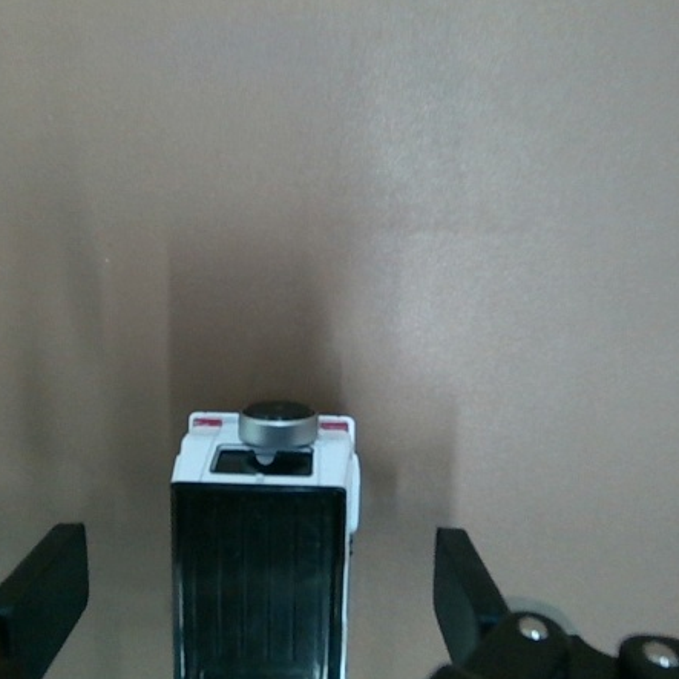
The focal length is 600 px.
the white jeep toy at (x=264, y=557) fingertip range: 2.0cm.
